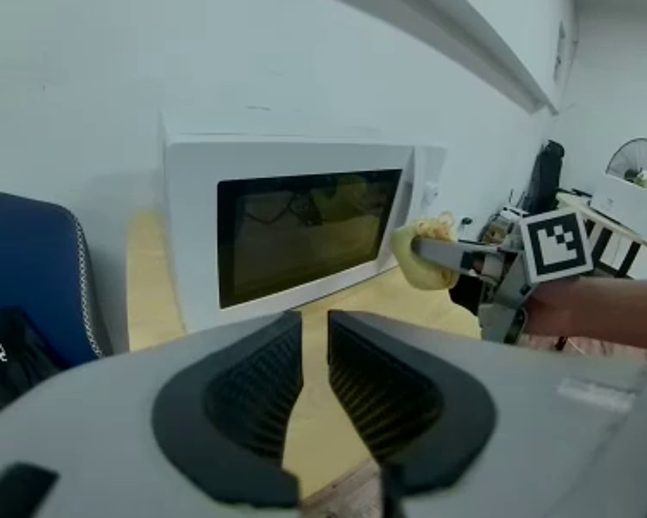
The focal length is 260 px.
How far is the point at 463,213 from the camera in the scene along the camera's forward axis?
1.658m

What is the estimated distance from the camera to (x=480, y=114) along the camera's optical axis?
120.6 centimetres

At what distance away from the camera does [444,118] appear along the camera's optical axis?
1.019 meters

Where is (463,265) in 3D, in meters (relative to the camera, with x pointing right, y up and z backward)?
(0.152, -0.012, -0.273)

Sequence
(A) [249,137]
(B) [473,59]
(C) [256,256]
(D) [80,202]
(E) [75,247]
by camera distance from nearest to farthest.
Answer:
(A) [249,137] < (C) [256,256] < (E) [75,247] < (D) [80,202] < (B) [473,59]

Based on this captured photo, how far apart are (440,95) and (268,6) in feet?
2.757

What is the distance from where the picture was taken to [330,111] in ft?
2.219

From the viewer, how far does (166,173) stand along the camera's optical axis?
186 mm

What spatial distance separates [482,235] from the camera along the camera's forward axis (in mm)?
2183

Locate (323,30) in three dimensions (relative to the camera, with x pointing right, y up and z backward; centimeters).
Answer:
(0.7, 59.7, -51.5)

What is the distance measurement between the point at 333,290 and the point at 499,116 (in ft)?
5.809

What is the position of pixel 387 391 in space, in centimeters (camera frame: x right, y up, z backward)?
(2.1, -4.5, -8.6)

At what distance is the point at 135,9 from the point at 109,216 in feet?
1.512

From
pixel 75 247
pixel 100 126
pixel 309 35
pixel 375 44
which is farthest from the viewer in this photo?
pixel 375 44

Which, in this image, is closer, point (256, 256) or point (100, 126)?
point (256, 256)

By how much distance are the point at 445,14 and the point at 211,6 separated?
90.9cm

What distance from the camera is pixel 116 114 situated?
387mm

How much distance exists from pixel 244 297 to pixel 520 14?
169.9 centimetres

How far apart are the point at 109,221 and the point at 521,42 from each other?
1907 mm

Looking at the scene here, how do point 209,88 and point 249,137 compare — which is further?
point 209,88

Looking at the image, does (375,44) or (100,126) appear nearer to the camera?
(100,126)

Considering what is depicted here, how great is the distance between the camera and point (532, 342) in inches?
10.17

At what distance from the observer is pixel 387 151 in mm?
315
